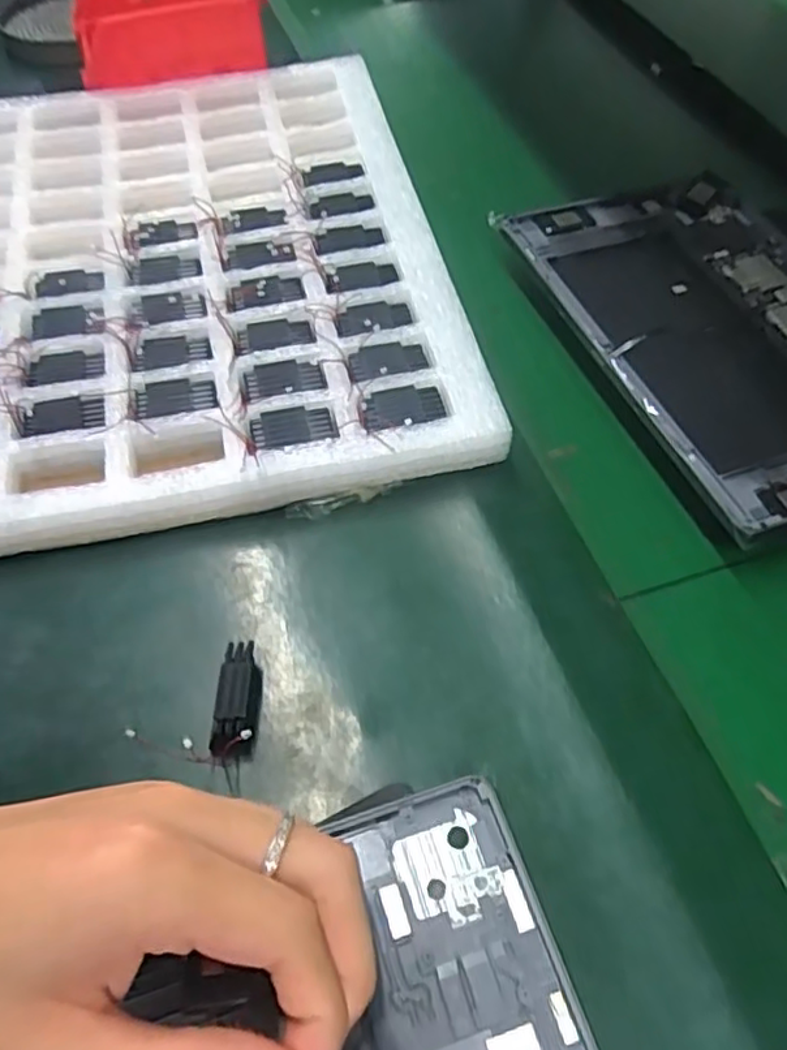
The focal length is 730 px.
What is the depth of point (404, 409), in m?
0.35
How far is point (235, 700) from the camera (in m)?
0.28
